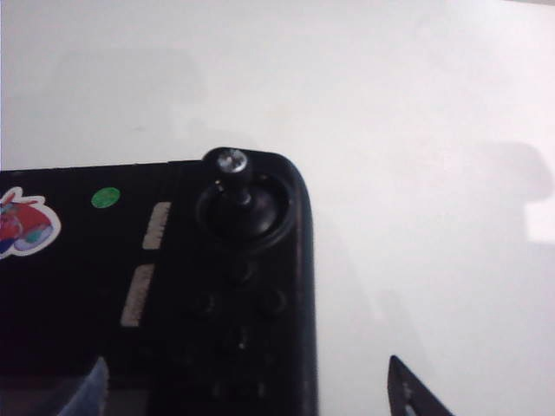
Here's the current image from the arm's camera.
If we cropped this photo down to only its right half, would the remote control still be in it? no
Compared with the left side of the image, does the right side show less or more of the remote control? less
